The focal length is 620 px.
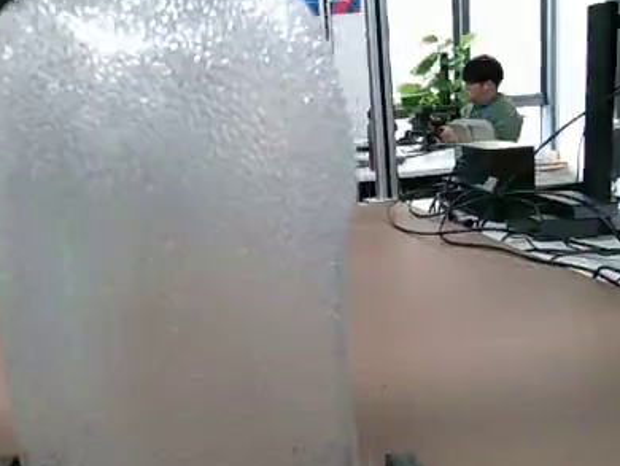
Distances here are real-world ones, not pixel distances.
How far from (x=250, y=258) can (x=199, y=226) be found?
0.01m

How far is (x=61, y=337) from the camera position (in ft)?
0.37

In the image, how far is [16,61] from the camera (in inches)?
4.18

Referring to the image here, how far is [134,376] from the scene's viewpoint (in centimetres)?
11.4

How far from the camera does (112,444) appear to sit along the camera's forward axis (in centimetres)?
11.6

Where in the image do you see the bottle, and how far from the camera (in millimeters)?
[178, 261], 111 millimeters

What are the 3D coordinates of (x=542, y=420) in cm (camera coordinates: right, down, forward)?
(14.4, 11.7, 39.6)

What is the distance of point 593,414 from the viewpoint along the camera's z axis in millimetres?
399

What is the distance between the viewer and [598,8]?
923mm

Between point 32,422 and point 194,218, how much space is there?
0.185 feet

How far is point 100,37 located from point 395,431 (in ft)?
1.11

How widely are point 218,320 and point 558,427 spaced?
33.4 cm

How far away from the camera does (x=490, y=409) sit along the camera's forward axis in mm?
413

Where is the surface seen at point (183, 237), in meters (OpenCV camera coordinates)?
(-0.023, 0.001, 0.110)

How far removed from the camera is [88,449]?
11.7 centimetres

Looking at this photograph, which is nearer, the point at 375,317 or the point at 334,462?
the point at 334,462

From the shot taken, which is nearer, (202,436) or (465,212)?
(202,436)
